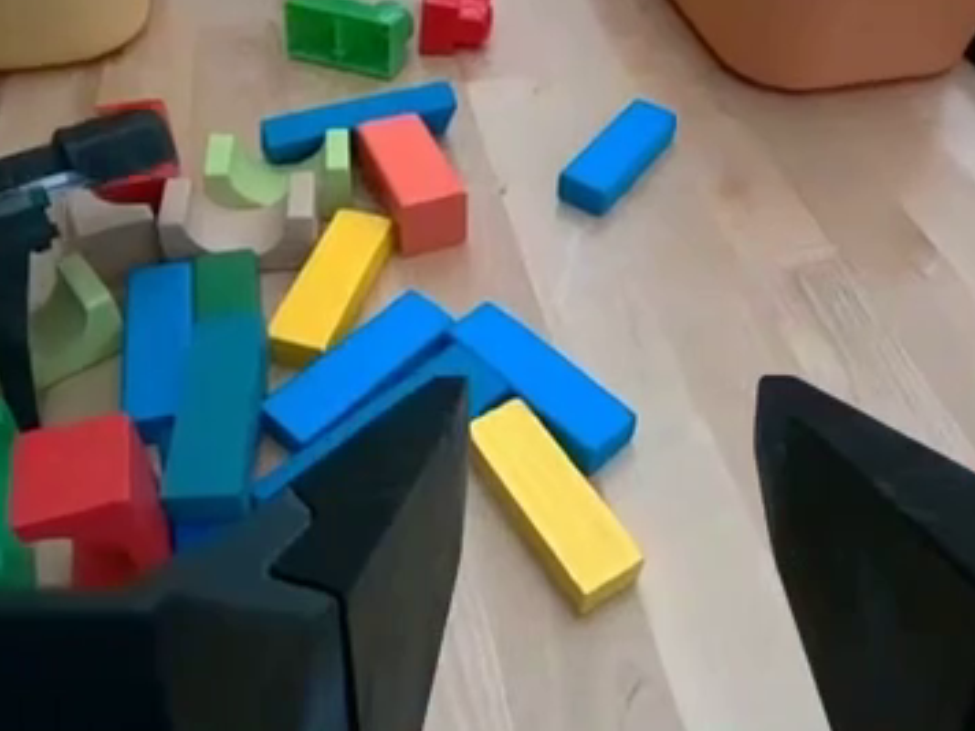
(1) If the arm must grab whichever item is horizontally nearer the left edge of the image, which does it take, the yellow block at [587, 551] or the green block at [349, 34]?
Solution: the green block
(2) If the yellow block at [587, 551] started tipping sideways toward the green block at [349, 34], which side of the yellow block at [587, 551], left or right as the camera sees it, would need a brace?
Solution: left
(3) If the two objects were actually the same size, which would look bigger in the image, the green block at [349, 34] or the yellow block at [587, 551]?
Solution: the yellow block
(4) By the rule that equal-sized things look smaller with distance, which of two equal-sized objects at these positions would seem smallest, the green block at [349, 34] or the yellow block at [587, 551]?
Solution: the green block
